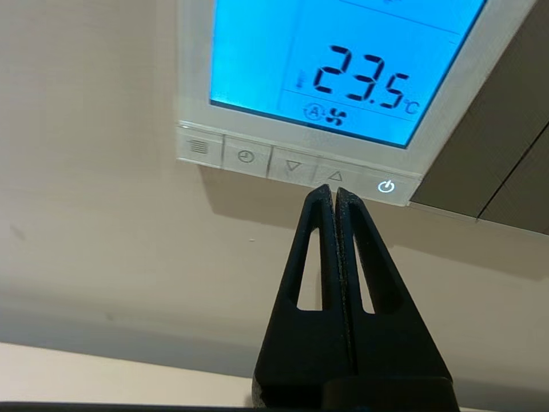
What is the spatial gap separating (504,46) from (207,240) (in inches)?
5.98

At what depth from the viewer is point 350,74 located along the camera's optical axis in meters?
0.11

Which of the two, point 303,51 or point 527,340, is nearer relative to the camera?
point 303,51

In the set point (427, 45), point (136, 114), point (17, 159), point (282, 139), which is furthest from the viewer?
point (17, 159)

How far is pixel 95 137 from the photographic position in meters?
0.16

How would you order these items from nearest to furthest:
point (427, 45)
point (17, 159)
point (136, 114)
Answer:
point (427, 45) → point (136, 114) → point (17, 159)

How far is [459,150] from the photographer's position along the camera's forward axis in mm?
122

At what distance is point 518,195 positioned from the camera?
13.0 cm

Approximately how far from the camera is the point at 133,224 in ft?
0.63

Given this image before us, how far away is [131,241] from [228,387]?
12.3 centimetres

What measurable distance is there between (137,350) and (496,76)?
0.931 feet

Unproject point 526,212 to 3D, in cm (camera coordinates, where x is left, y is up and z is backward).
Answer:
(-9.7, -0.2, -13.5)

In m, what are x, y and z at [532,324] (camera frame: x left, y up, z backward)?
(-0.164, -0.075, -0.221)

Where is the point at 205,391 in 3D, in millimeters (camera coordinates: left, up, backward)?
(46, -123, -248)

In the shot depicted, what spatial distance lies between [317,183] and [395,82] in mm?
45

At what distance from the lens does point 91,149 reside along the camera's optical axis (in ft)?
0.53

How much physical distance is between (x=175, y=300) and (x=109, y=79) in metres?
0.15

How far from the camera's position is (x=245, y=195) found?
0.17 m

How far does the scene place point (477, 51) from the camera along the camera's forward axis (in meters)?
0.10

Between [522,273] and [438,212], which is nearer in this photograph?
[438,212]

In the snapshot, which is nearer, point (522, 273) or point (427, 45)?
point (427, 45)

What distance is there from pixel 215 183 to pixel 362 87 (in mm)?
81

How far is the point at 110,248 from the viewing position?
21.0 centimetres
